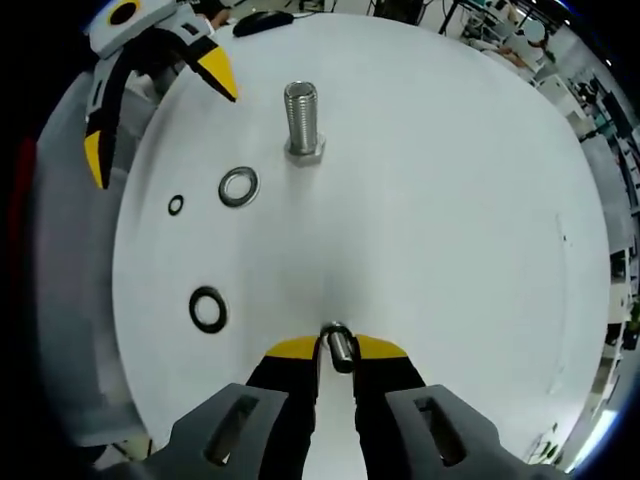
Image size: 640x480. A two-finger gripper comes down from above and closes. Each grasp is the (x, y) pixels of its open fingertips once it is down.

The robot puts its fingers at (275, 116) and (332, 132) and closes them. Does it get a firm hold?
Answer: Yes

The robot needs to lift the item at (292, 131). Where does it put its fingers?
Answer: [[271, 126], [334, 125]]

